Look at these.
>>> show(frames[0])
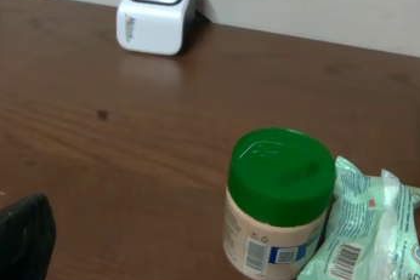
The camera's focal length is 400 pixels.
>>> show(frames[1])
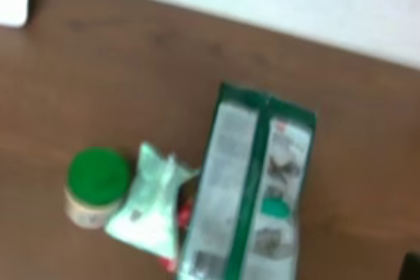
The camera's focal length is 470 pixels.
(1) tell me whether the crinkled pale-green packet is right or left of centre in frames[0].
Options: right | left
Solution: right
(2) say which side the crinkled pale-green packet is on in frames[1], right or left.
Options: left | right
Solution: left
